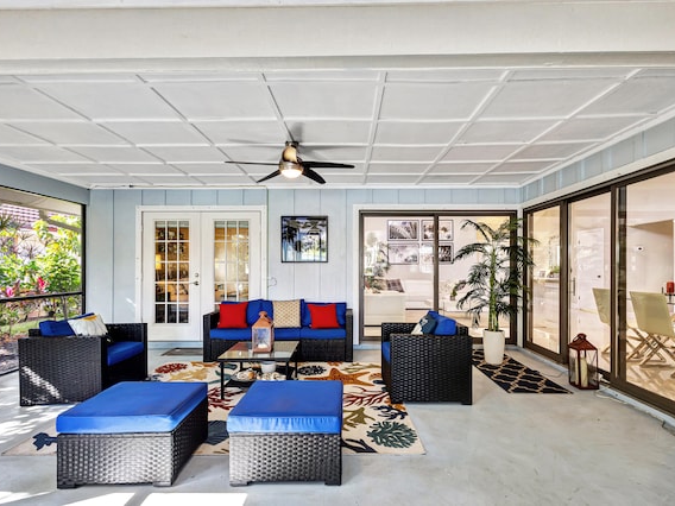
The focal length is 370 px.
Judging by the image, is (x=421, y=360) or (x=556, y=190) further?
(x=556, y=190)

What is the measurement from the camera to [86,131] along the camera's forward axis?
353 centimetres

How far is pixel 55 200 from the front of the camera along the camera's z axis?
18.6 ft

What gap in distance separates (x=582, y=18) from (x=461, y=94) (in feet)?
3.37

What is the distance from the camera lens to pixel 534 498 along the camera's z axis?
2.11 m

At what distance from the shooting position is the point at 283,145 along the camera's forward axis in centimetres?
389

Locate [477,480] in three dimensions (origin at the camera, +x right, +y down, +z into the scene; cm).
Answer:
(87, 142, 229)

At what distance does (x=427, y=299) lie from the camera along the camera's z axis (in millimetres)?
7240

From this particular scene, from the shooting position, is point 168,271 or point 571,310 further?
point 168,271

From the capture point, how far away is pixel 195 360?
5.16 m

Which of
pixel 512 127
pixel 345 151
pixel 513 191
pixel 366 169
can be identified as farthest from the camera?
pixel 513 191

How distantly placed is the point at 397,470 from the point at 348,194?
14.2 feet

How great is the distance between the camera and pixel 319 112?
3036mm

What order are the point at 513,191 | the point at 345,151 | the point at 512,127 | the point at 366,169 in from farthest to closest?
the point at 513,191 > the point at 366,169 > the point at 345,151 > the point at 512,127

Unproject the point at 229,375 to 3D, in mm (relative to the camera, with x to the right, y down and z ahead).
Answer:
(-1237, 1421, 4295)

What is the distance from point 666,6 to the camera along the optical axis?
5.54 ft

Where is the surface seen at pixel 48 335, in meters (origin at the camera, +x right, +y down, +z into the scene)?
(-2.77, 0.79, 3.59)

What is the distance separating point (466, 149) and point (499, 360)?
277 cm

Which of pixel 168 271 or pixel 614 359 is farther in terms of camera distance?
pixel 168 271

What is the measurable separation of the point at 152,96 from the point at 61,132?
146 cm

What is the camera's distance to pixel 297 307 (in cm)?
538

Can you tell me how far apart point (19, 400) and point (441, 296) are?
661 cm

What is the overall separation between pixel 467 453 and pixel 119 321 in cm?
568
